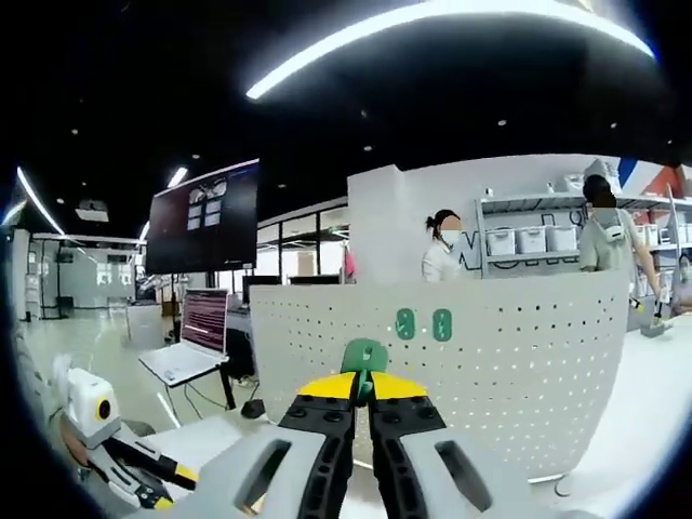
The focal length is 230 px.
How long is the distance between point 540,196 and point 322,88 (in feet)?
7.685

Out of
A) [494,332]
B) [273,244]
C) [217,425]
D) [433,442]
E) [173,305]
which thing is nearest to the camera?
[433,442]

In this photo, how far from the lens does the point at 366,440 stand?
32.8 centimetres

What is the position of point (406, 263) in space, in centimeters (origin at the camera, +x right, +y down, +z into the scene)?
(57.7, -3.2, 281.7)

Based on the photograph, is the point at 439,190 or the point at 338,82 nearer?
the point at 338,82

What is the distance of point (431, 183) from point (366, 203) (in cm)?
91.4

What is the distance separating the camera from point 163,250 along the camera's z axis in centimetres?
63.0

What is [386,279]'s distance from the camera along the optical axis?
278.7cm

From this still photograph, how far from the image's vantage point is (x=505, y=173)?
7.331 ft

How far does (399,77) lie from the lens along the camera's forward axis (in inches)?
61.93

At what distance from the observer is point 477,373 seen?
252mm

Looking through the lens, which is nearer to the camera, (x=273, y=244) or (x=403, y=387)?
(x=403, y=387)

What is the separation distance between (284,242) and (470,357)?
4.760 m

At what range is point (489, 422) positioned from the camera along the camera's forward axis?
0.233 metres

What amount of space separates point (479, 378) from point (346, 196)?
3.950 metres

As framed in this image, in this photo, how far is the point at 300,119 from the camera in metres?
2.144

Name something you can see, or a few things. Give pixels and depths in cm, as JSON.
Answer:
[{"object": "laptop", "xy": [193, 337], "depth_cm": 68.8}, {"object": "plate", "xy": [519, 368], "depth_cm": 22.3}, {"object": "green hook", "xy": [363, 355], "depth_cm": 12.2}, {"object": "large dark screen", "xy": [205, 214], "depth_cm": 62.0}]

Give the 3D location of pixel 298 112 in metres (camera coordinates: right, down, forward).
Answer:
(-0.664, -1.674, 2.038)
